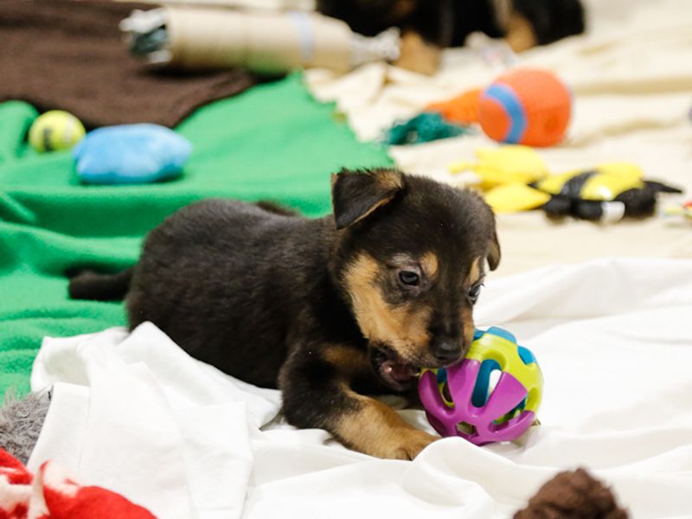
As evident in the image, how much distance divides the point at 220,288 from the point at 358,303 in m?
0.43

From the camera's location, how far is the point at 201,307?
213 cm

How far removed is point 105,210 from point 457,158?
5.33 ft

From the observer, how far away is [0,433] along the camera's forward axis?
5.20 feet

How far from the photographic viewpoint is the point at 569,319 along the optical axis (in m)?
2.36

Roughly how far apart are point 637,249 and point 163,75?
9.92 ft

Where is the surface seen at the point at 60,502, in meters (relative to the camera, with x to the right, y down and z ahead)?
(-0.46, 0.40, 1.29)

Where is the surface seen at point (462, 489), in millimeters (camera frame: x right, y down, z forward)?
(223, 441, 1532)

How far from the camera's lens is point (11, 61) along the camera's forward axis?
14.2ft

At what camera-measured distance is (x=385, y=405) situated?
1889mm

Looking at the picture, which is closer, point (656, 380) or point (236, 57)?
point (656, 380)

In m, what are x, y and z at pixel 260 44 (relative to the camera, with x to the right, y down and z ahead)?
(-0.52, -1.32, 4.90)

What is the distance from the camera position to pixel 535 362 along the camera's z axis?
5.97 feet

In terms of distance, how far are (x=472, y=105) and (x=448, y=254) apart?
274 centimetres

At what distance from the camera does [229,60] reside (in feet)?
16.0

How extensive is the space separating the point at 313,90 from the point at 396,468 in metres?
3.64

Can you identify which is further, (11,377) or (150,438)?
(11,377)

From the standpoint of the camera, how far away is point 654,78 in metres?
4.54

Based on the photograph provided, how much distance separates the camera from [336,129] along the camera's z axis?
407cm

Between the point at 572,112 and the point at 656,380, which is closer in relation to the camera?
the point at 656,380

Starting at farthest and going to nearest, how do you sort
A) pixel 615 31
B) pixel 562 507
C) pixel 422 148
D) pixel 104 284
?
pixel 615 31
pixel 422 148
pixel 104 284
pixel 562 507

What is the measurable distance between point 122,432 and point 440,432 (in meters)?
0.72

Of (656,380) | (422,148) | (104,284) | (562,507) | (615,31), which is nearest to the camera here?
(562,507)
